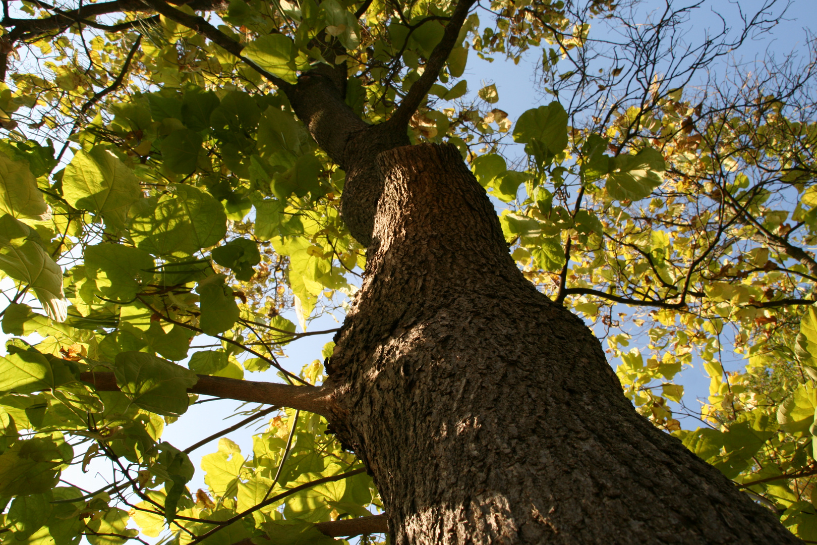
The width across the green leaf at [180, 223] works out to 18.2 cm.
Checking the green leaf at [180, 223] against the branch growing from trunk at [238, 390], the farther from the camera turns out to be the green leaf.
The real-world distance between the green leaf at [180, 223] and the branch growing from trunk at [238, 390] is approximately 39.9 cm.
